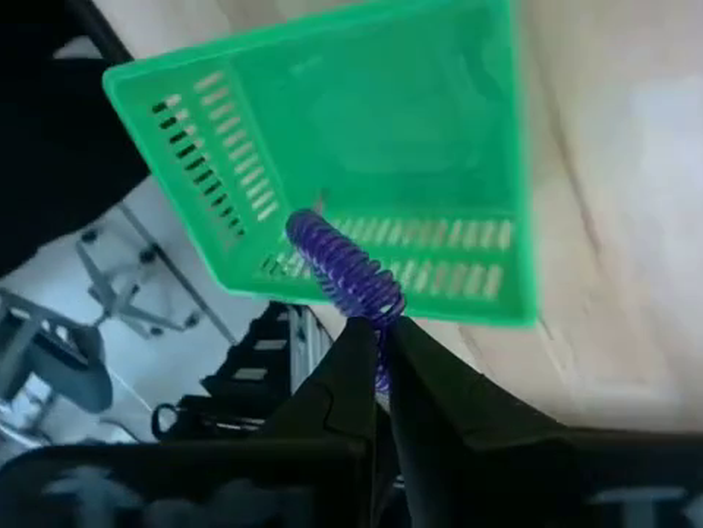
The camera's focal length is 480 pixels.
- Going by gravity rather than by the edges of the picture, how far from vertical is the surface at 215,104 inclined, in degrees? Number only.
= 10
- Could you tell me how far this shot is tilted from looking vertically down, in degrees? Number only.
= 48
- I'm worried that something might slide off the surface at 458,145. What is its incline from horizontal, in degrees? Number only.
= 0
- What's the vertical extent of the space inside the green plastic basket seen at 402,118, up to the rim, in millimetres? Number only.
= 54
